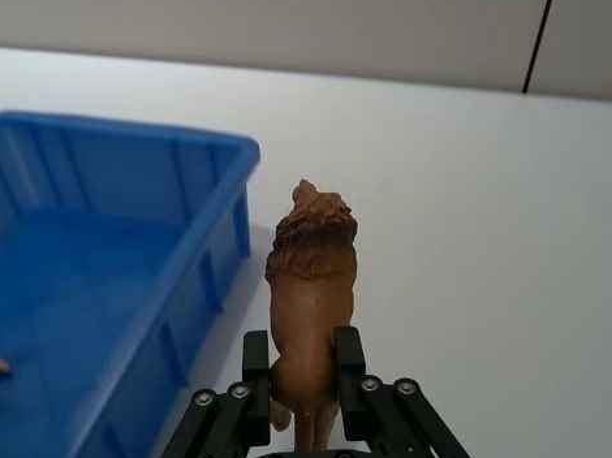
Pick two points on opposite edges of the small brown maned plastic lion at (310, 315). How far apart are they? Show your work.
Actual size ≈ 2.7 cm
Edges: (271, 314), (350, 316)
Apparent size = sqrt((350 - 271)^2 + (316 - 314)^2) = 79 px
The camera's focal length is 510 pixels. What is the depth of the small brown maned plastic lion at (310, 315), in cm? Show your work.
Depth = focal length * actual size / apparent size = 510 * 2.7 / 79 = 17.4 cm
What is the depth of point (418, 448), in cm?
12.3
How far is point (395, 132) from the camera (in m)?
0.420
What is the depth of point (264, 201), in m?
0.361
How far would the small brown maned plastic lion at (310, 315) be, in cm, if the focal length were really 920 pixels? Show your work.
Depth = focal length * actual size / apparent size = 920 * 2.7 / 79 = 31.4 cm
